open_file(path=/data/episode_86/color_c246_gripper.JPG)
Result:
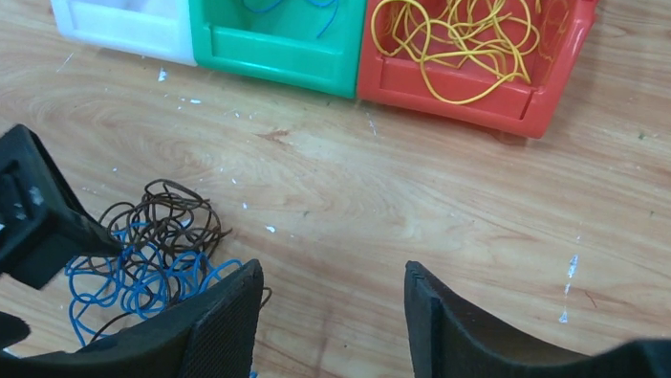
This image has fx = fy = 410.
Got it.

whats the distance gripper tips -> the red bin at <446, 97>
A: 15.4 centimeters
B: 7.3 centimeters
A
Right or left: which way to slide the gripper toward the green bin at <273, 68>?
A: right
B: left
B
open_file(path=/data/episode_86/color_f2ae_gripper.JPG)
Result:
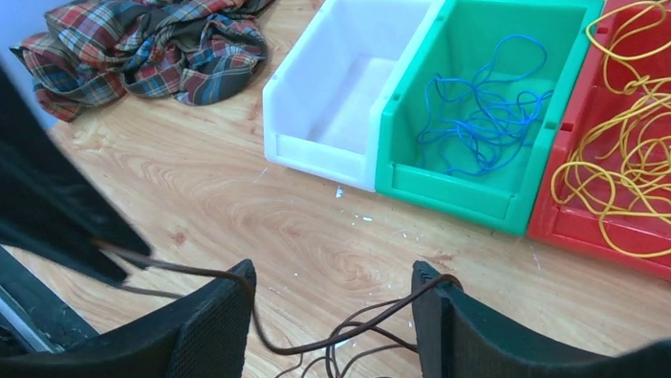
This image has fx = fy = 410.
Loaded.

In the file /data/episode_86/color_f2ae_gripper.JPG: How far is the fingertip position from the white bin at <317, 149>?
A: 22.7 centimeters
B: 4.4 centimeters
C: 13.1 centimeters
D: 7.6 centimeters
A
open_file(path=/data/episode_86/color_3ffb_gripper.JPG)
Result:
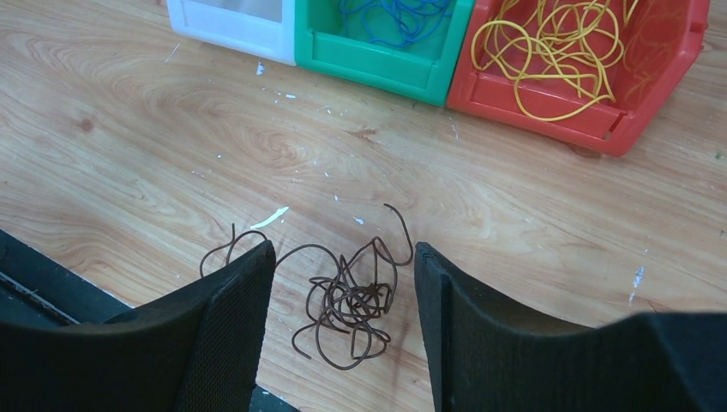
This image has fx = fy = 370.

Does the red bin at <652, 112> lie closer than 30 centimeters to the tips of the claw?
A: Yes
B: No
A
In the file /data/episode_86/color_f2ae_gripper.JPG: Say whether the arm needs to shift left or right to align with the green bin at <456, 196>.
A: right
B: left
A
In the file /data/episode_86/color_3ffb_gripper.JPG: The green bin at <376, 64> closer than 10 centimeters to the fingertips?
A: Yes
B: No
B
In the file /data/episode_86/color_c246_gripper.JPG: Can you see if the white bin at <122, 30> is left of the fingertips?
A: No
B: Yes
B
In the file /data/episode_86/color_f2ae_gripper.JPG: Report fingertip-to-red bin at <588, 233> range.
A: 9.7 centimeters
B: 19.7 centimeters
B
